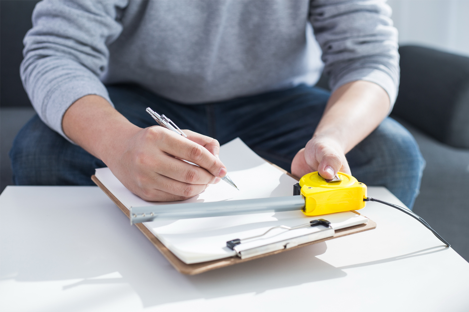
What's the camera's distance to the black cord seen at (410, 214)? 61.6 cm.
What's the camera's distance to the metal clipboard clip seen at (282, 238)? 53.0 cm.
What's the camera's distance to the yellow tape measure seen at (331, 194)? 57.7 cm.
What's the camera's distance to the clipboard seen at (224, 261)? 50.8 cm.
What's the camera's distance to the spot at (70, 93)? 75.2 cm.
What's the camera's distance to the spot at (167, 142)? 58.2 cm.
